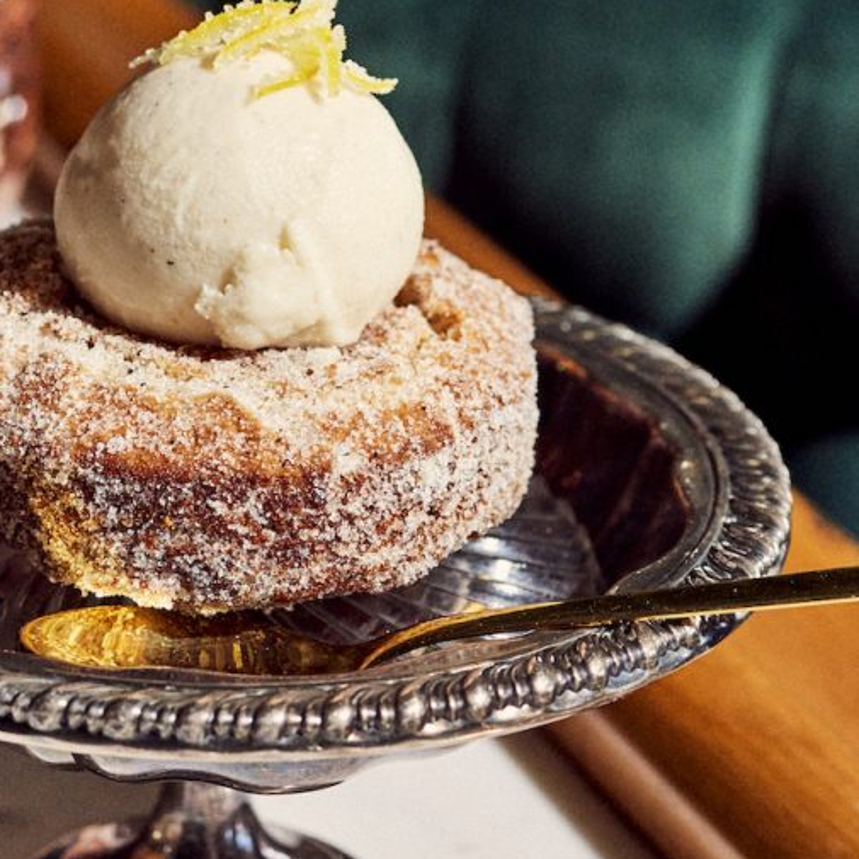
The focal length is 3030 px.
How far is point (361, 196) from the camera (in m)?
0.459
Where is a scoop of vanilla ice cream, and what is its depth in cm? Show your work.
Pixel: (237, 206)
Opposite edges: (56, 194), (422, 220)
Size in pixels = √((422 − 56)² + (220 − 194)²) = 367 px
Actual size ≈ 5.5 cm
Depth = focal length × actual size / size in pixels = 3030 × 5.5 / 367 = 45.4 cm
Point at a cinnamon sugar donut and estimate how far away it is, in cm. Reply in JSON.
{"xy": [218, 436], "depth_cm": 43.7}
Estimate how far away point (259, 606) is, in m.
0.445
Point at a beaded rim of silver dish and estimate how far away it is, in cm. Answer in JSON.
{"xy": [164, 698], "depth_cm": 38.9}
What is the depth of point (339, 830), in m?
0.489
